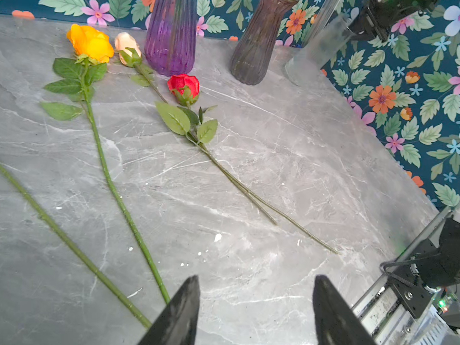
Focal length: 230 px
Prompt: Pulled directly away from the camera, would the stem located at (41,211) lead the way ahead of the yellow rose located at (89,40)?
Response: no

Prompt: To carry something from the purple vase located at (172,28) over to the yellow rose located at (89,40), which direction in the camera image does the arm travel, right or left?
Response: left

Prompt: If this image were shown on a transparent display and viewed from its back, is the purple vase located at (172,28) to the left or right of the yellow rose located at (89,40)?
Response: left

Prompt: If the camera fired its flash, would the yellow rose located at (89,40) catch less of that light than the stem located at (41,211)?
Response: yes

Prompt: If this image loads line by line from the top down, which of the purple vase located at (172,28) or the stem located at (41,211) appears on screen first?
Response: the purple vase

